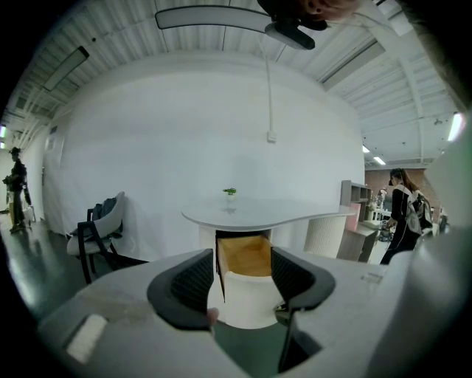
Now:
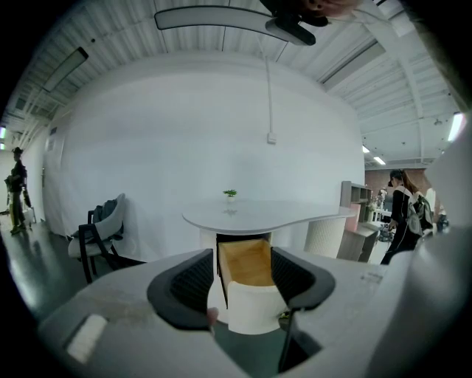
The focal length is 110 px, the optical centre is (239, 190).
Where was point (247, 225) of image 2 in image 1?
[246, 222]
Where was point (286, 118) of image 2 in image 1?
[286, 117]
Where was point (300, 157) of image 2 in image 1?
[300, 156]
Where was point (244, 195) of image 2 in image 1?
[244, 193]
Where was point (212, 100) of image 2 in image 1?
[212, 99]
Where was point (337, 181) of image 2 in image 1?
[337, 181]
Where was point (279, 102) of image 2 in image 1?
[278, 101]
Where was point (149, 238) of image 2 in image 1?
[148, 236]
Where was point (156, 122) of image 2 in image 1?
[156, 120]
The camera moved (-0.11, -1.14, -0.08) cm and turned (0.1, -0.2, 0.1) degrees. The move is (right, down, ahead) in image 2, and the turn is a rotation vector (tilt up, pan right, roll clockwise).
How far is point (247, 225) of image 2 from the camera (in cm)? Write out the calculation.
Match in image 1: (246, 222)
Lens distortion: small
Without the rotation = (246, 222) rotated by (-0.1, 0.2, -0.1) degrees = (246, 222)
Disparity in y = 222 - 225 = -3 px, too small to triangulate
Estimated depth ≈ 34.8 cm
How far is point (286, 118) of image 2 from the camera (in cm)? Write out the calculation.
Match in image 1: (286, 117)
Lens distortion: too large to triangulate
Estimated depth ≈ 99.0 cm
